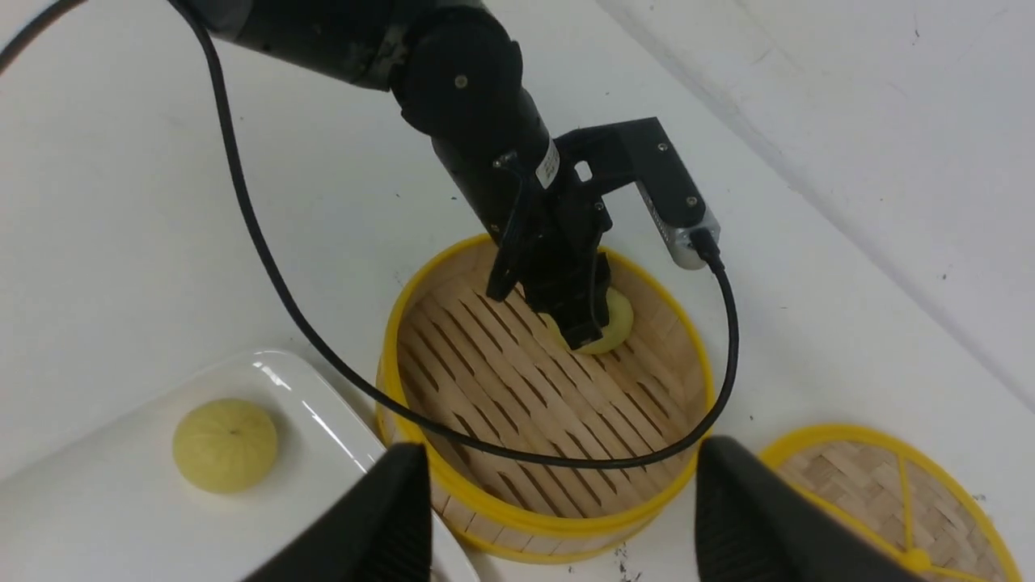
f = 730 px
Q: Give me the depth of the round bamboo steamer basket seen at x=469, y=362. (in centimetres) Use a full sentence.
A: The depth of the round bamboo steamer basket seen at x=469, y=362 is 51.1 centimeters.
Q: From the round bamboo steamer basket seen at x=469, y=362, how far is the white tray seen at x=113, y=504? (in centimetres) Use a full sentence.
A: In the real scene, the round bamboo steamer basket seen at x=469, y=362 and the white tray seen at x=113, y=504 are separated by 22.7 centimeters, point to point.
